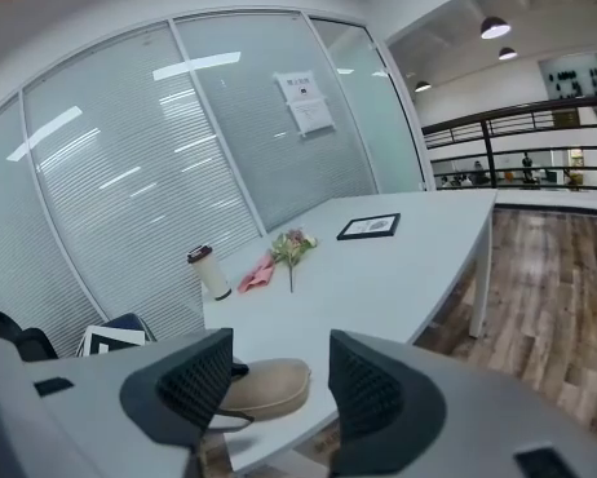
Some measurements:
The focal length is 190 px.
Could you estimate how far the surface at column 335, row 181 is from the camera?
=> The depth is 142.6 cm.
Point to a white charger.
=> I don't see a white charger.
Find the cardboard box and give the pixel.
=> No cardboard box in view, so I can't say.
